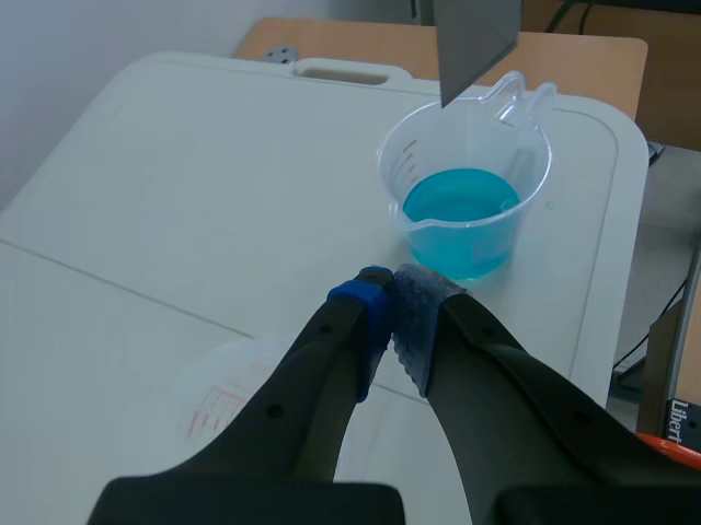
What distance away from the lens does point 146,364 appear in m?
0.316

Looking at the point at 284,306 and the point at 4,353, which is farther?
the point at 4,353

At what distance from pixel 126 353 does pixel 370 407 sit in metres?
0.193

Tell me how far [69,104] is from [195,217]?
1.247 feet

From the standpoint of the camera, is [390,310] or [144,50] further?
[144,50]

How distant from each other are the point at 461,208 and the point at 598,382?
13.9cm

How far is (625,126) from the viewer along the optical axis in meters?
0.322

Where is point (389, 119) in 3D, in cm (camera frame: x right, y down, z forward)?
(3.1, -13.4, 37.8)

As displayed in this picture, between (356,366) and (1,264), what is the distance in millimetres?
447

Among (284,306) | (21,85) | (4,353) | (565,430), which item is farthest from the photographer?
(21,85)

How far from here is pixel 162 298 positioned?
34.1 centimetres

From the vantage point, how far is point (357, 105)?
1.294 ft

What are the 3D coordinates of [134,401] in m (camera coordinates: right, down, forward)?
(-0.157, 0.093, 0.305)

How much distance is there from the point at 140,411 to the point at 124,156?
26.5 centimetres

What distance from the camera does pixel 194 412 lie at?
0.956 feet

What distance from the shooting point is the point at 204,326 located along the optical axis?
0.321 m

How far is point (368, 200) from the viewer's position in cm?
34.2

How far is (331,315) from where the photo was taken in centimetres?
9.6

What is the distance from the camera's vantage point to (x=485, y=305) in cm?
28.2

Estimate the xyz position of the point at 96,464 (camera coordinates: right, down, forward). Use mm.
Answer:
(-175, 131, 290)

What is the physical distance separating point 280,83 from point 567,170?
0.284 metres

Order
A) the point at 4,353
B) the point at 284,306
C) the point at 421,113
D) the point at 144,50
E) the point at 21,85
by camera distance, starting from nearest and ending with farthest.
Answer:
the point at 421,113, the point at 284,306, the point at 4,353, the point at 21,85, the point at 144,50

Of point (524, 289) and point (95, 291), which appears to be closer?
point (524, 289)
